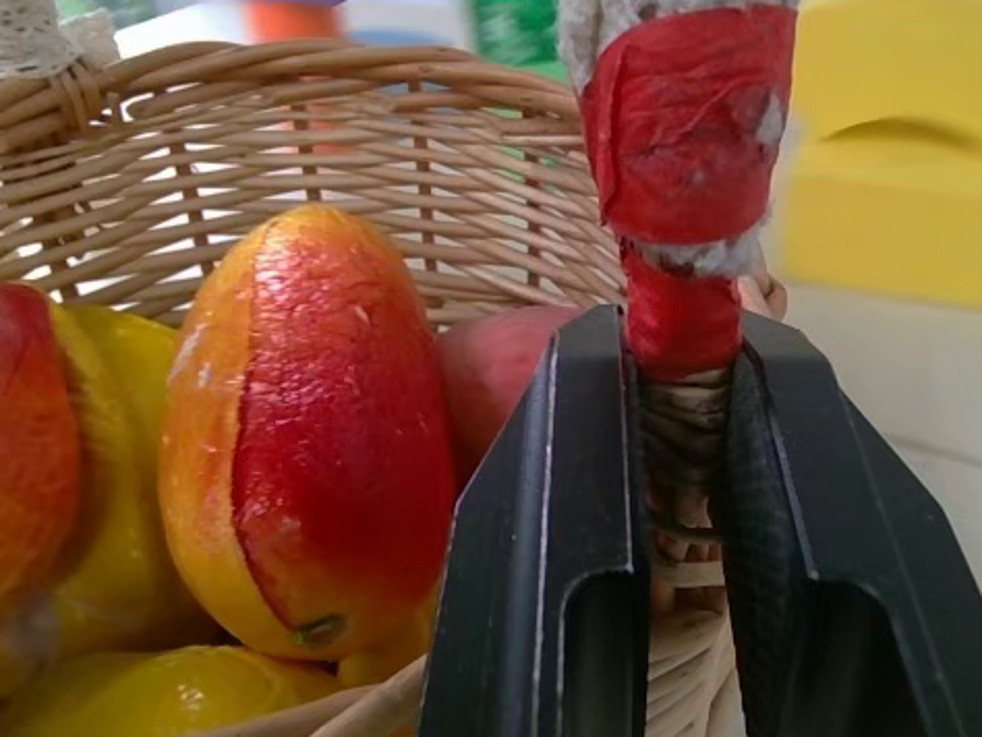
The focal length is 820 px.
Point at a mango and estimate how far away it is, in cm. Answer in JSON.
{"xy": [303, 462], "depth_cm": 13.0}
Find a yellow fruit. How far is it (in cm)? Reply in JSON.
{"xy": [102, 704], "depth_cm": 13.6}
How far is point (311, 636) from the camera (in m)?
0.132
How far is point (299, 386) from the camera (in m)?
0.137
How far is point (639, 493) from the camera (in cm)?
6.3
